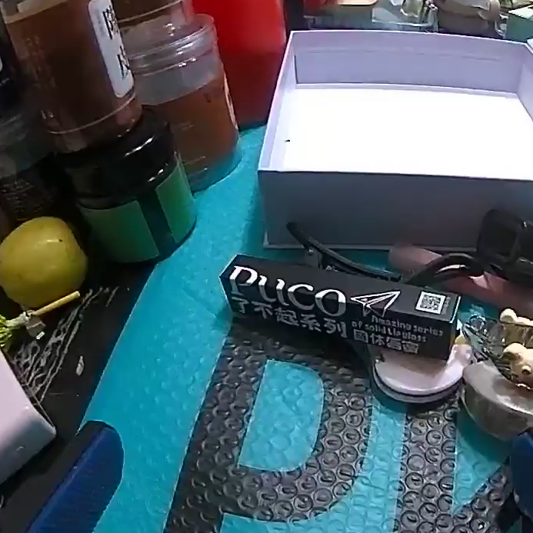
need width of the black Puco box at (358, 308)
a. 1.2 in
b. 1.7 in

a

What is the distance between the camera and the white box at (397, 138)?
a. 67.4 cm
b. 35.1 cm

b

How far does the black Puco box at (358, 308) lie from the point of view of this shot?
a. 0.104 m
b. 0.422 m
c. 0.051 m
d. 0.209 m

d

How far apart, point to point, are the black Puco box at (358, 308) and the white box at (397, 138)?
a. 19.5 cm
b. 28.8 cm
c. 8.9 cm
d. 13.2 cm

a

